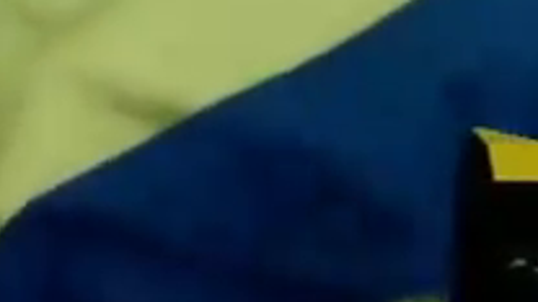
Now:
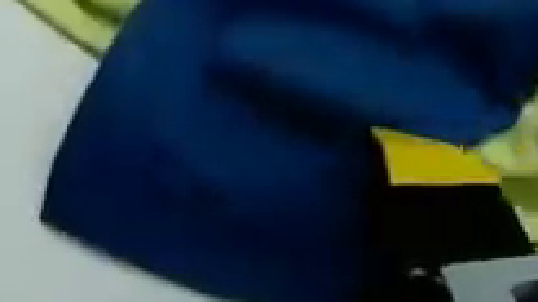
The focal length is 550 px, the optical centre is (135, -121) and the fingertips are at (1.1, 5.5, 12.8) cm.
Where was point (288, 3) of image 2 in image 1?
[125, 248]
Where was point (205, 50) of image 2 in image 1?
[51, 279]
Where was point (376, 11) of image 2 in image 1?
[208, 257]
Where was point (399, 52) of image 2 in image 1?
[226, 293]
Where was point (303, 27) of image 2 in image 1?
[138, 268]
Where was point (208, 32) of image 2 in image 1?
[54, 266]
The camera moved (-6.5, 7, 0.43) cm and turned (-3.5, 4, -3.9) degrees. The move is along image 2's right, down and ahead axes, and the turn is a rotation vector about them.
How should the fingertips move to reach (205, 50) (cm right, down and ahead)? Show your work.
In image 1: (51, 279)
Lens distortion: too large to triangulate
Depth ≈ 14.1 cm
Right of the camera ≈ 1.9 cm
Down from the camera ≈ 4.6 cm
Offset = (right, down, depth) − fingertips = (1.9, 4.6, 14.1) − (1.1, 5.5, 12.8) = (0.8, -0.9, 1.3) cm
Would closing now pinch that exact spot? maybe
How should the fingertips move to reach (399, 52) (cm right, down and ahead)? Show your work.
In image 1: (226, 293)
Lens distortion: too large to triangulate
Depth ≈ 13.3 cm
Right of the camera ≈ 7.2 cm
Down from the camera ≈ 4.8 cm
Offset = (right, down, depth) − fingertips = (7.2, 4.8, 13.3) − (1.1, 5.5, 12.8) = (6.1, -0.7, 0.5) cm
Would closing now pinch that exact spot? no
